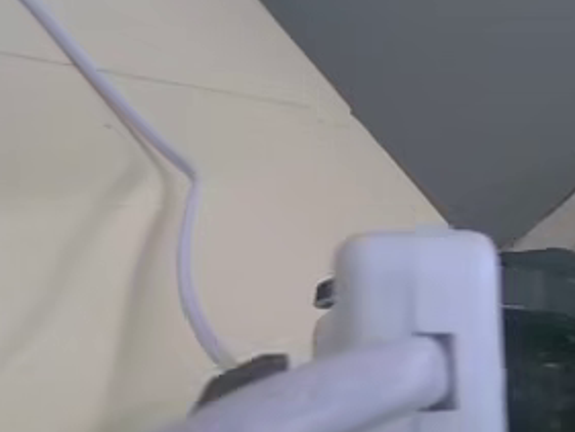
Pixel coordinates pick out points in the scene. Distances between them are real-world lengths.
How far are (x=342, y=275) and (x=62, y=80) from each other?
0.296 m

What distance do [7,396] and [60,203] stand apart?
0.095 m

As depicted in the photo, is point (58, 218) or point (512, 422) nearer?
point (512, 422)

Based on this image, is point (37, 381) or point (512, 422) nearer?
point (512, 422)

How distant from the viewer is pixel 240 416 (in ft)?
0.215

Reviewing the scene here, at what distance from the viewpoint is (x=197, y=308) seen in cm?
29.4

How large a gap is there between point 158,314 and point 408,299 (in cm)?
21.4

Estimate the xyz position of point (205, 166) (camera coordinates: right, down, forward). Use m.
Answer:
(-0.038, -0.023, 0.390)

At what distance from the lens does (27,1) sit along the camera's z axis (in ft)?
1.235

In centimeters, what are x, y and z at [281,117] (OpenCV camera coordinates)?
(-0.3, -6.2, 52.6)

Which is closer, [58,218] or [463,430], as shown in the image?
[463,430]

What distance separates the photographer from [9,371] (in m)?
0.213

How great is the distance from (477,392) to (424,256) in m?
0.014

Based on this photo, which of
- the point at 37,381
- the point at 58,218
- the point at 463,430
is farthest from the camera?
the point at 58,218

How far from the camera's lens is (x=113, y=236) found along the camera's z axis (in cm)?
29.6

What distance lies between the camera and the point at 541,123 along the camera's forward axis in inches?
31.72

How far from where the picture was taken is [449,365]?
0.238 feet

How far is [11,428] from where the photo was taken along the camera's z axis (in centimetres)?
20.0

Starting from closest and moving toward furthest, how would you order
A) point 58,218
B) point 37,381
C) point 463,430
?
1. point 463,430
2. point 37,381
3. point 58,218

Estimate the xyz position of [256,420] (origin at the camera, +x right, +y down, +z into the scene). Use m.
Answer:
(-0.003, 0.017, 0.065)

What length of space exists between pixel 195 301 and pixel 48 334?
0.071m

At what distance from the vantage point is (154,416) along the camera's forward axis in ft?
0.792
